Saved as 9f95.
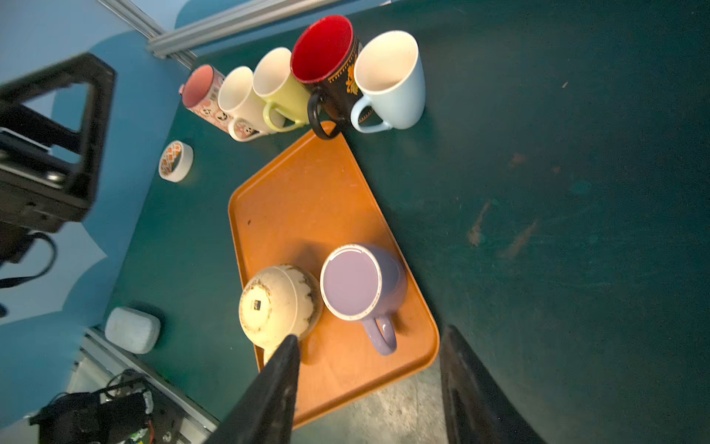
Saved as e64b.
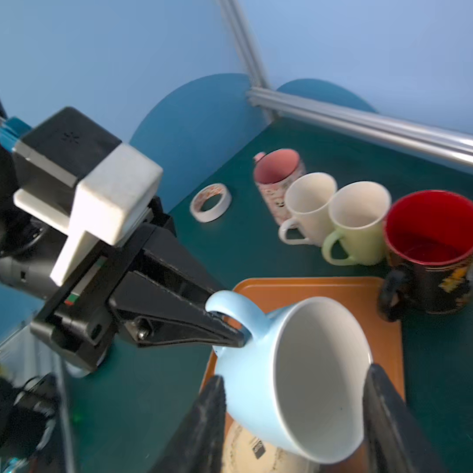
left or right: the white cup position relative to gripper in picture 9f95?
left

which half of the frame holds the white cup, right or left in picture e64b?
right

